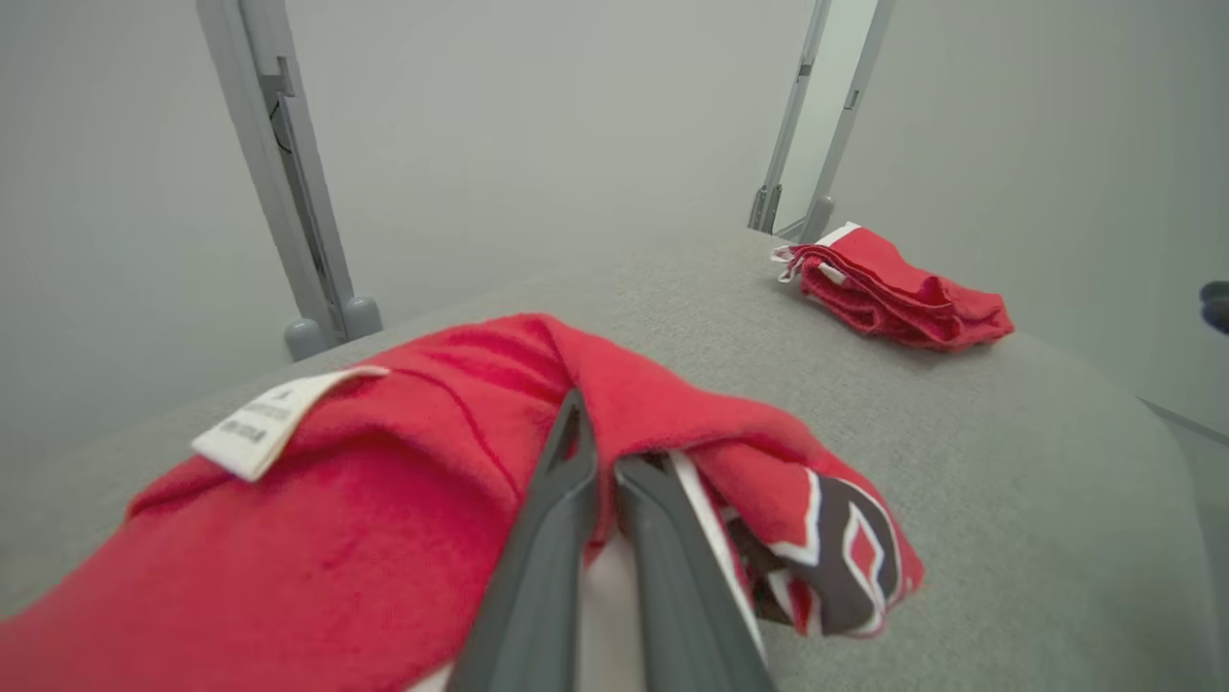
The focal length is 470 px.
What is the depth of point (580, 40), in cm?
62.1
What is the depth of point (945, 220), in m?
0.904
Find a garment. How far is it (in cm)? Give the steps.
Location: (889, 299)
Edges: (795, 246), (985, 342)
Size in pixels = sqrt((985 - 795)**2 + (342 - 246)**2) = 213 px
Real size ~ 16.2 cm
Depth = focal length * real size / size in pixels = 470 * 16.2 / 213 = 35.7 cm
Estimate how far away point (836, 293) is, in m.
0.376
